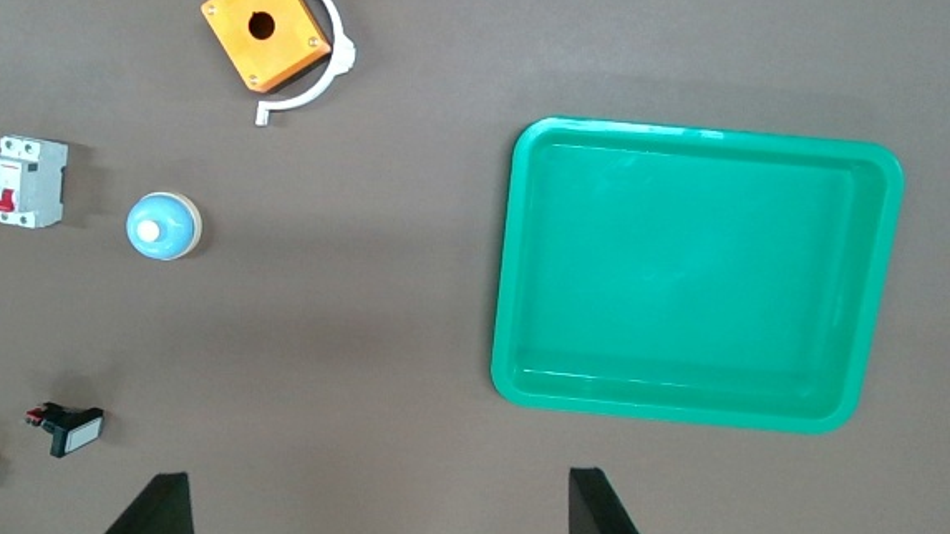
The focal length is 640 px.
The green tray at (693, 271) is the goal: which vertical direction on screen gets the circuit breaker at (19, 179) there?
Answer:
down
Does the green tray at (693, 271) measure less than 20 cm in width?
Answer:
no
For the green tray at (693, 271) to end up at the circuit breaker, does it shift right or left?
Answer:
left
